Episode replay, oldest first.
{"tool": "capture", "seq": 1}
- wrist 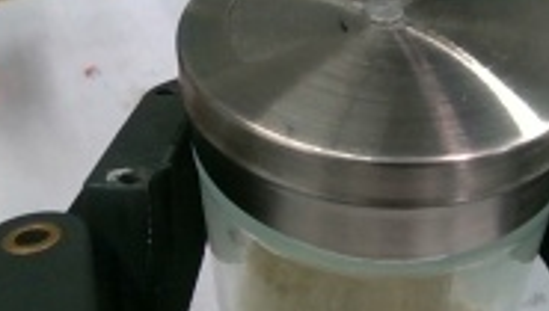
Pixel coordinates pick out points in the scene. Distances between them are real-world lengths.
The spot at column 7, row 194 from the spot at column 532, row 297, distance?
0.252 metres

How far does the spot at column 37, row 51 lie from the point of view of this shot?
0.433 metres

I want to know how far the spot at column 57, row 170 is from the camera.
0.344 metres

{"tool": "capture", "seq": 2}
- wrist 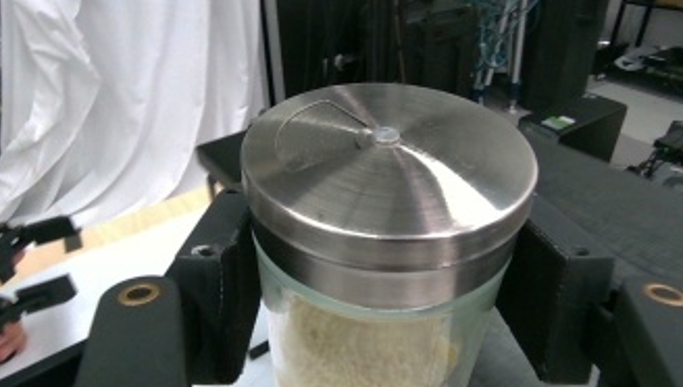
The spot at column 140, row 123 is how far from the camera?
1.705 metres

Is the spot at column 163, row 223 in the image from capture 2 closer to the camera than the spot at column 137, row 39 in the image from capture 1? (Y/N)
N

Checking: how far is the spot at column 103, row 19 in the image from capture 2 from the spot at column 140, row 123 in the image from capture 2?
0.383 metres

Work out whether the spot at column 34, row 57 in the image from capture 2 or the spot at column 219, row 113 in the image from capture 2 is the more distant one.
The spot at column 219, row 113 in the image from capture 2

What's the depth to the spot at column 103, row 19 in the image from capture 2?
1.525 metres

